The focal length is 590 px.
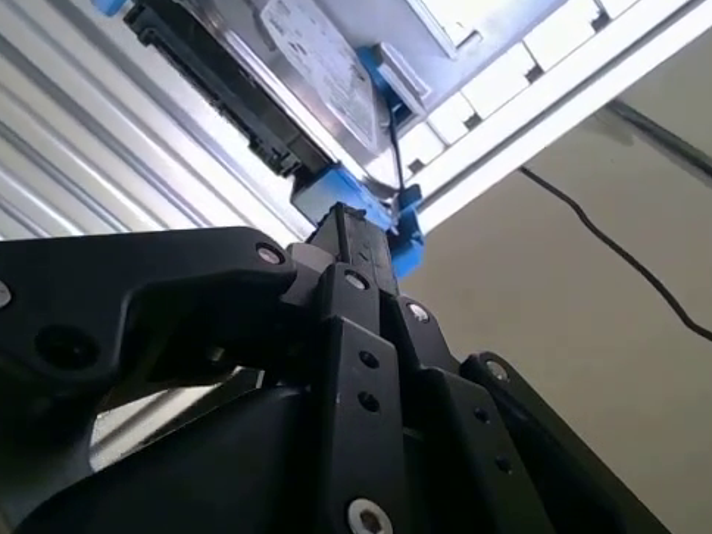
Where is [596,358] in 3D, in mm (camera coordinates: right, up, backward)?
(684, -260, -1690)

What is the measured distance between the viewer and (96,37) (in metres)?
0.302

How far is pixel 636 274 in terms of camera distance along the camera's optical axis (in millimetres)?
1526

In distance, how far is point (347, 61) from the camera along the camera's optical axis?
10.17 inches

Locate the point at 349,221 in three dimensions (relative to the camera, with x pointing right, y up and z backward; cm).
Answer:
(-0.2, 1.2, -15.4)

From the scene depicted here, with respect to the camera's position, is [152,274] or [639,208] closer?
[152,274]

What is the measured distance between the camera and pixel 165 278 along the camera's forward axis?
0.090 metres

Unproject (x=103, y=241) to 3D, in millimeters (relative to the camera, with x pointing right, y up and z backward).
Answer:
(-40, 4, -90)

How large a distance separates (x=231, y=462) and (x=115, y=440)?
17.93 inches

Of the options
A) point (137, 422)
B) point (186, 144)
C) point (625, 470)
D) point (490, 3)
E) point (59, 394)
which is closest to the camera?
point (59, 394)

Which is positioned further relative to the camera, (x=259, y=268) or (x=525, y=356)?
(x=525, y=356)

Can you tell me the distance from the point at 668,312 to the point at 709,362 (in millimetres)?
241

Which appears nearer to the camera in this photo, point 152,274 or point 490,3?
point 152,274

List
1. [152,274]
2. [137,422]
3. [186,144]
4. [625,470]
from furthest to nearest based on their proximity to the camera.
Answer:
[625,470] > [137,422] > [186,144] > [152,274]

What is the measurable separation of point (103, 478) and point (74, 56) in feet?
1.006

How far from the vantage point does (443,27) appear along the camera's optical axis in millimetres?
293

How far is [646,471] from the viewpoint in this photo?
6.494 feet

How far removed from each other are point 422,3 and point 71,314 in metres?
0.263

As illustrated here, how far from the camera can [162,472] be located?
0.219ft

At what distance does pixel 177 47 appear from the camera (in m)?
0.155

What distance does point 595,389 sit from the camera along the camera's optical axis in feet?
5.777

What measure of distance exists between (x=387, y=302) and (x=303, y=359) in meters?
0.028

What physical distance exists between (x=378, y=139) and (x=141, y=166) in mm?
189
